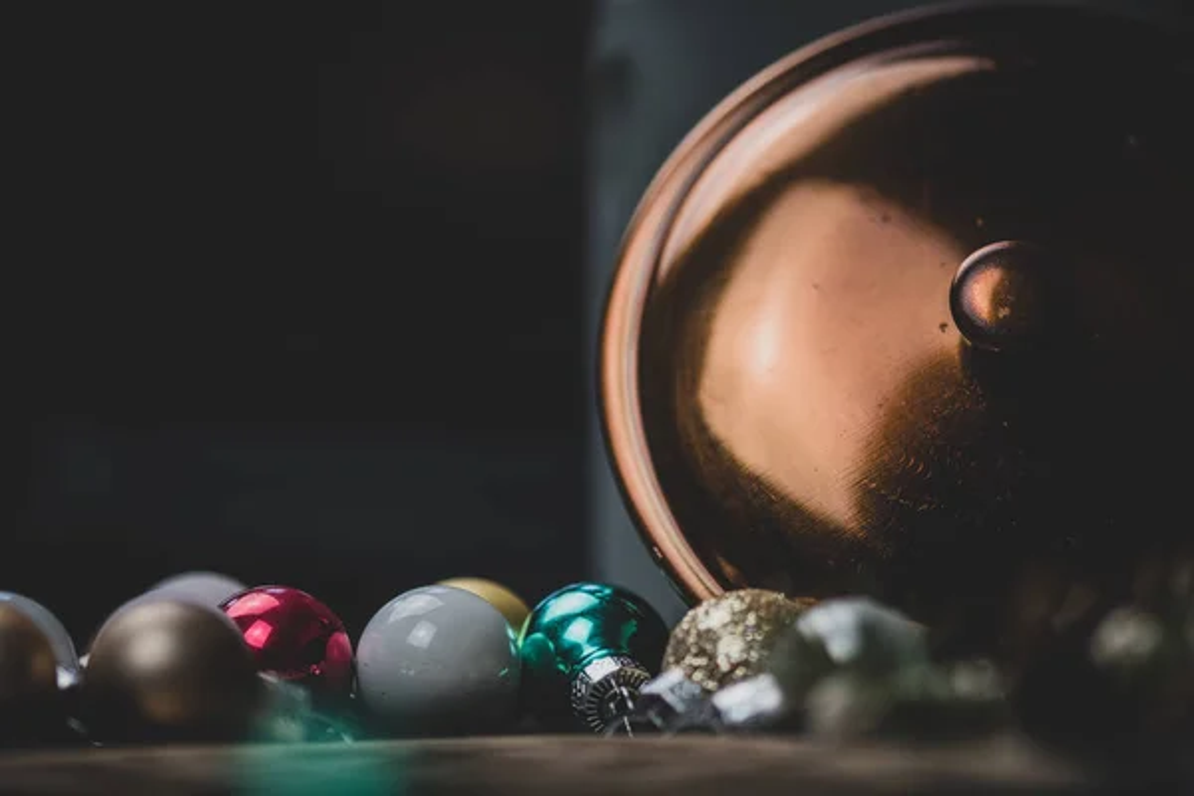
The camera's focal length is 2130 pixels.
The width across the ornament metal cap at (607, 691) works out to 0.5 inches.
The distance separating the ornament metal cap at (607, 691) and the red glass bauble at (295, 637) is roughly 2.5 inches.
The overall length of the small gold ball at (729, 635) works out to 1.1 inches.
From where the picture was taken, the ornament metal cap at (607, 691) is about 17.0 inches away.
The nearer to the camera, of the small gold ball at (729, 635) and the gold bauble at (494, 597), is the small gold ball.
